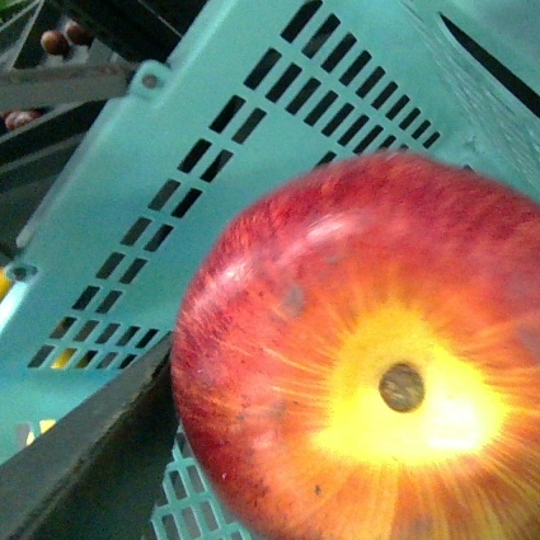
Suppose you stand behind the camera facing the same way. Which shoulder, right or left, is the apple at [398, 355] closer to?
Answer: right
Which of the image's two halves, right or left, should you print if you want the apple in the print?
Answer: right
